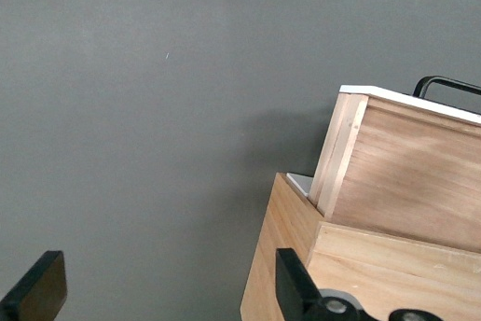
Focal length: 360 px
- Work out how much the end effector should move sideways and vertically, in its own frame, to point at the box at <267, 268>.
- 11.6cm right, then 16.4cm down.
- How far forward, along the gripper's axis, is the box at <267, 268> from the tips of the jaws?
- 35.5cm.
